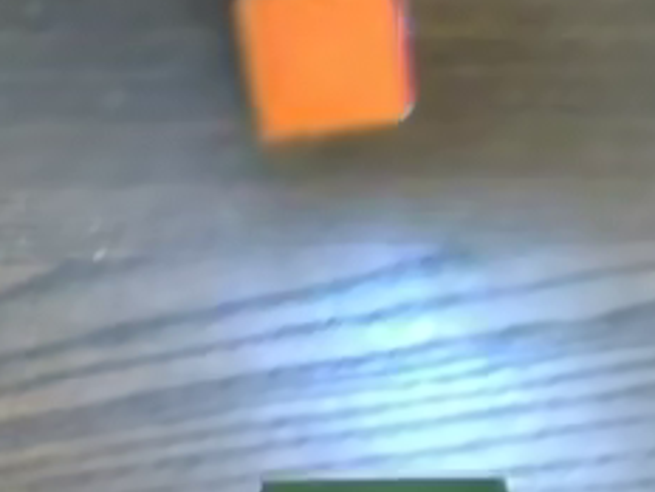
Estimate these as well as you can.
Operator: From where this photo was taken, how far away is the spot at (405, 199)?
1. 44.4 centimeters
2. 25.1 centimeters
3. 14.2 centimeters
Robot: 2. 25.1 centimeters
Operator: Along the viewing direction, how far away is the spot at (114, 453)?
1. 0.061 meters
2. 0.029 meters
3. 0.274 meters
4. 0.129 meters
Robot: 3. 0.274 meters
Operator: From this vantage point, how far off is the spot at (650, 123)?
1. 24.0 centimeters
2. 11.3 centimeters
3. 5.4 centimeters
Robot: 1. 24.0 centimeters
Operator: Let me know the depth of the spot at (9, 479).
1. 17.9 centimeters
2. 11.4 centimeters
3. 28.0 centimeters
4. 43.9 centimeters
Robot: 3. 28.0 centimeters
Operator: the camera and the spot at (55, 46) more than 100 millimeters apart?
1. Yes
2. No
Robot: 1. Yes
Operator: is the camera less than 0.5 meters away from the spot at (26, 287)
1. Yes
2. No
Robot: 1. Yes
